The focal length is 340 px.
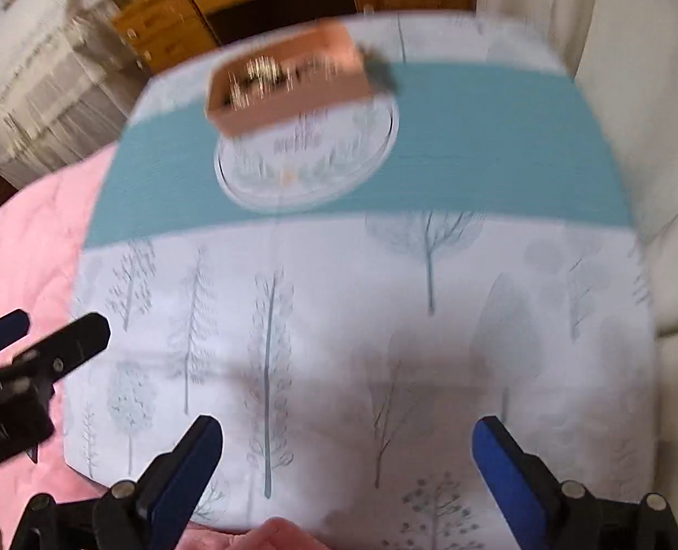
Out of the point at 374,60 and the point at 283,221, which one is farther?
the point at 374,60

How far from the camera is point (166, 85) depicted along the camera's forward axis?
1.539 ft

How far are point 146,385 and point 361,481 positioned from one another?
0.231 m

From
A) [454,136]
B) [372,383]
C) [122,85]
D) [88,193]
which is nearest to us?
[372,383]

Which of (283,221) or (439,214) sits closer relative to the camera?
(439,214)

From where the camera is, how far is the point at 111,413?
290mm

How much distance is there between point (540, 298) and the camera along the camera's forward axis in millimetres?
233

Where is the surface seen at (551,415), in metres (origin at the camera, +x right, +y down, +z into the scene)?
(0.163, 0.101, 0.202)

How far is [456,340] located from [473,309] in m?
0.027

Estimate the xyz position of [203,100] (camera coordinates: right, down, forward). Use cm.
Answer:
(-19.4, -26.0, 41.4)

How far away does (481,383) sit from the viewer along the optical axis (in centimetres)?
22.4

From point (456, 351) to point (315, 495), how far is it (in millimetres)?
159

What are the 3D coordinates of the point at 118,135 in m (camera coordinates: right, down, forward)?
(-1.042, -0.712, 1.265)

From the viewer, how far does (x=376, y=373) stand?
0.802ft

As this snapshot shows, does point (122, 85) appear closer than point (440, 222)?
No

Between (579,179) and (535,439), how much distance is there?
0.244 m

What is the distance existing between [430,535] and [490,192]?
11.42 inches

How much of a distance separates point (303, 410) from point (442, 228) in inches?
7.34

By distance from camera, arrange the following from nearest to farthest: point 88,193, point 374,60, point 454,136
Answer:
1. point 454,136
2. point 374,60
3. point 88,193

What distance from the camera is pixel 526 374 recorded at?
217 mm

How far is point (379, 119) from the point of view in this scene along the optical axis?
325 millimetres

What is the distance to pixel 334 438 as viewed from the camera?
0.770 feet

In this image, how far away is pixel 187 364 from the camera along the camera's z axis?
28.4 cm
